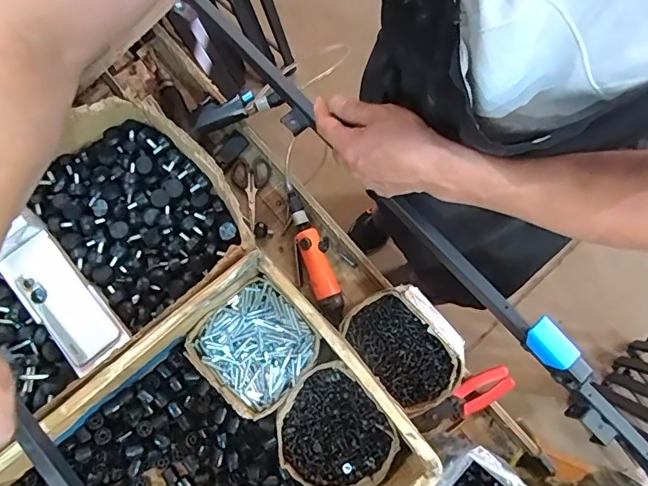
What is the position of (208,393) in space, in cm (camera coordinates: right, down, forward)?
(-16.7, 21.8, 70.7)

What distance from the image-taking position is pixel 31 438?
1.731 feet

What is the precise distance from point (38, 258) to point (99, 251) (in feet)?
0.297

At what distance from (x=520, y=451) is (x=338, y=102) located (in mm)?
592

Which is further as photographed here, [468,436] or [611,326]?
[611,326]

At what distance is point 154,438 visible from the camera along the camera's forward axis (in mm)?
688

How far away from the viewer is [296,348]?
67.7 cm

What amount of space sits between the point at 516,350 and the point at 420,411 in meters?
0.820

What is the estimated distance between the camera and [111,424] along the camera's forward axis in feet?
2.204

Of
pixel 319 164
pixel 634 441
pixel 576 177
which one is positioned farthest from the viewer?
pixel 319 164

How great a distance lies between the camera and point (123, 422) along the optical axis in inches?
26.65

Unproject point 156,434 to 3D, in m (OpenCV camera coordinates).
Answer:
(-0.236, 0.270, 0.689)

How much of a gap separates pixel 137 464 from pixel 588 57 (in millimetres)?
703

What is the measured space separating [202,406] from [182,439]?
2.07 inches

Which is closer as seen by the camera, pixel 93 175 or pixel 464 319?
pixel 93 175

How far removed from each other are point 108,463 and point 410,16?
2.168 feet

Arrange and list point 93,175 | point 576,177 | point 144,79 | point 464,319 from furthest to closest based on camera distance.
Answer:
point 464,319, point 144,79, point 93,175, point 576,177

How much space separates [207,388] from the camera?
70.7cm

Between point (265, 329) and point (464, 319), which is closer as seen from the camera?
point (265, 329)

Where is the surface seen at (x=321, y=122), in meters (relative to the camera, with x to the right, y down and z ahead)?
(-0.002, -0.129, 0.526)

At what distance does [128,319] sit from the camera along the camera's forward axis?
2.289 ft

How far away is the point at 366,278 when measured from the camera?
0.822 meters

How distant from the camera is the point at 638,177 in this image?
39.9 centimetres
